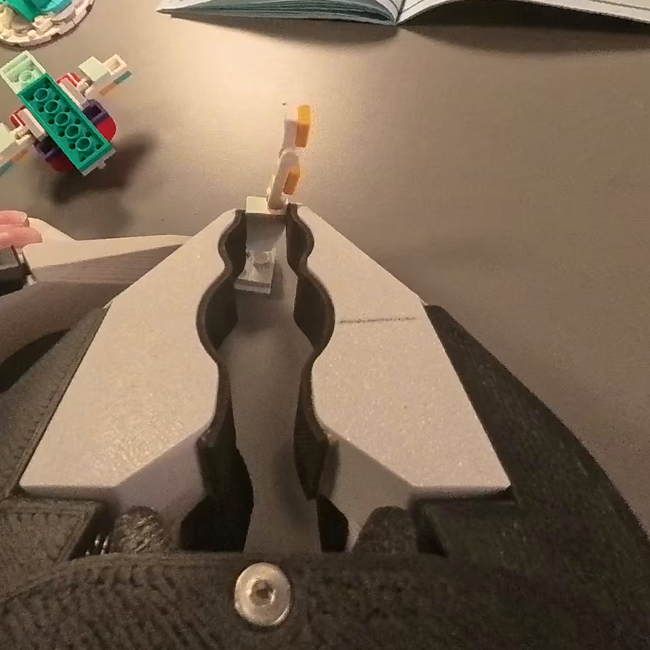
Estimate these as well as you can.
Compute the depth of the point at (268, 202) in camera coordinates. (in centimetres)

Roughly 14.0 centimetres.

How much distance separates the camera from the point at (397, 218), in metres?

Roughly 0.175 metres.

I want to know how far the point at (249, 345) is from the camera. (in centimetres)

Around 16.5 centimetres.

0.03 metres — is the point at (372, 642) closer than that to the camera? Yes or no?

no

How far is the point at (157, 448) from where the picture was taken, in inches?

Roughly 2.7 inches.

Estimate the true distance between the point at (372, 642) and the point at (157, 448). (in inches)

About 1.4 inches, straight-line.

